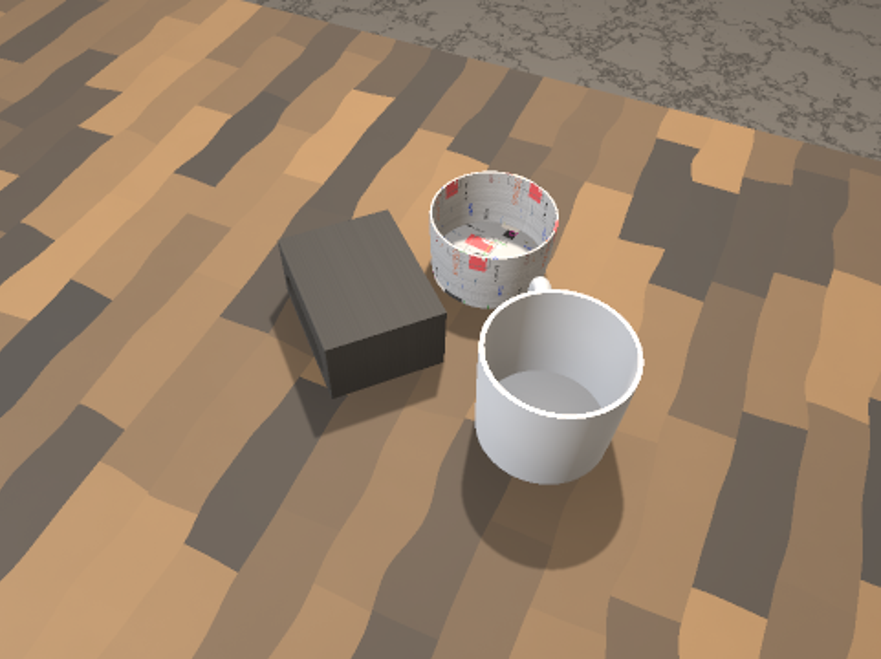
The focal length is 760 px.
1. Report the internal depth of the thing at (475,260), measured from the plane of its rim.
about 4.2 cm
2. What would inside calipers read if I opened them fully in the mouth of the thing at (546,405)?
about 7.7 cm
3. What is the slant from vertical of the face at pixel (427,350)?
about 0°
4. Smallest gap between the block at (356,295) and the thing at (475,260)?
about 2.0 cm
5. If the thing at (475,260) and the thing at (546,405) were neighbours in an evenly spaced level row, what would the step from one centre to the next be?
about 12.8 cm
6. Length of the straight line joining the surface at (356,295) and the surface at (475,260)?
about 7.6 cm
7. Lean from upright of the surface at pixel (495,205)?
about 3°
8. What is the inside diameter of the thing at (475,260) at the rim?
about 7.8 cm
